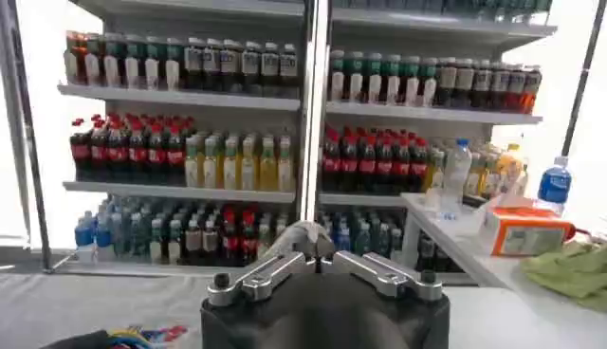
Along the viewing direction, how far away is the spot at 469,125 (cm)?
About 158 cm
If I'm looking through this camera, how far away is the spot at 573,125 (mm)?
About 1142 mm
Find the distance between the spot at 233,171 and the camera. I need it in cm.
About 122 cm
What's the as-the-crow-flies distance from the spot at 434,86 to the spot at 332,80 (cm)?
About 40 cm
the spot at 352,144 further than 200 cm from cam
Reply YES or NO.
NO
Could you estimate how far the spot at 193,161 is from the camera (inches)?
About 48 in
